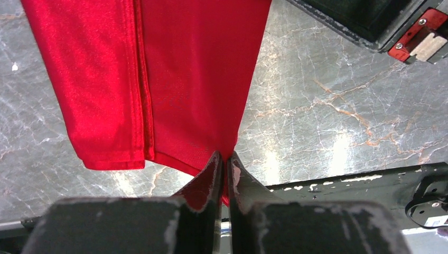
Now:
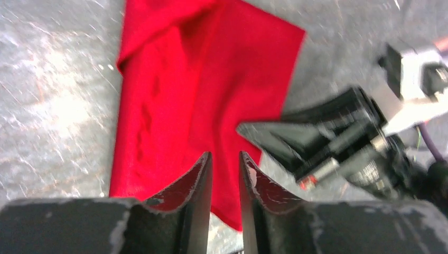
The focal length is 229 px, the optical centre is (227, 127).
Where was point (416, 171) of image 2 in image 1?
out of view
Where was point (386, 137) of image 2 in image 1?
out of view
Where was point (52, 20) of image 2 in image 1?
out of view
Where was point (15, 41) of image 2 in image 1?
out of view
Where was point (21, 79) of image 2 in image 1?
out of view
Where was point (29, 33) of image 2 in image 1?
out of view
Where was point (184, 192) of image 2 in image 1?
on the gripper
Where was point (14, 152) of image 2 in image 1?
out of view
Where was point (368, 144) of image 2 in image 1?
out of view
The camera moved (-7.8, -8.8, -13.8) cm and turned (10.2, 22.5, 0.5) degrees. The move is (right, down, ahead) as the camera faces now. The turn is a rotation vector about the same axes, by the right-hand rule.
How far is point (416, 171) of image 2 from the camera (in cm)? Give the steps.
Match in image 1: out of view, so can't triangulate
Depth by eye ≈ 21.6 cm
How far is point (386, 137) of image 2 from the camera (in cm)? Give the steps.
Match in image 1: out of view, so can't triangulate
Depth by eye ≈ 19.8 cm
